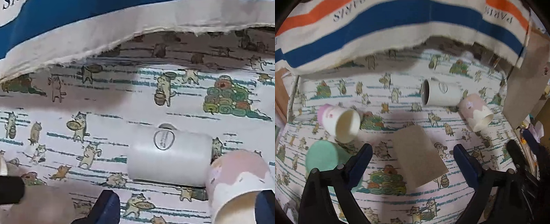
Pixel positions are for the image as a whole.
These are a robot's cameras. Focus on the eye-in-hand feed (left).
Prompt: Can you tell how far the pink-and-white cup at <239, 192> is from the camera? [centimeters]
Response: Around 22.3 cm

Prompt: From this vantage point, how far off is the white mug at <169, 159>? [centimeters]
Response: Around 33.5 cm

Prompt: Please report the distance between the lens and the surface at <261, 174>. [centimeters]
Response: Around 23.8 cm

Prompt: Nearer to camera: the surface at <80, 39>, or the surface at <231, 73>?
Response: The surface at <80, 39>

Prompt: What distance is the surface at <254, 17> from the camera at? [centimeters]
Response: Around 34.1 cm

Prompt: How far away from the viewer does the surface at <37, 46> sit? [centimeters]
Response: Around 33.2 cm

Prompt: How far into the scene is the surface at <176, 209>, counting from the camera? [centimeters]
Response: Around 31.6 cm

